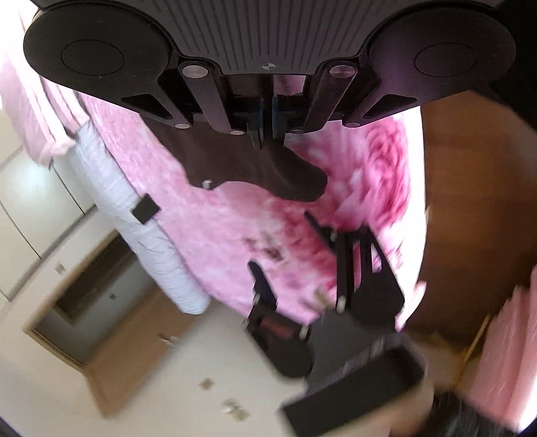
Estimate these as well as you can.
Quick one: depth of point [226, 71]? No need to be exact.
59 mm
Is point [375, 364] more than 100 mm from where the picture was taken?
Yes
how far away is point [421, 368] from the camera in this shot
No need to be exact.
134 mm
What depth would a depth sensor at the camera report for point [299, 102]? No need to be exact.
92 mm
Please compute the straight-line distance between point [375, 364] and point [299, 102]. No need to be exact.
171 mm
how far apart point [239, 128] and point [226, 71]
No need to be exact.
41 mm
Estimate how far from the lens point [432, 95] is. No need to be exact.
60 mm
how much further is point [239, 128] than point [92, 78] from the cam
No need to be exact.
48 mm
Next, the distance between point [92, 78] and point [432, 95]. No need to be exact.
98 mm
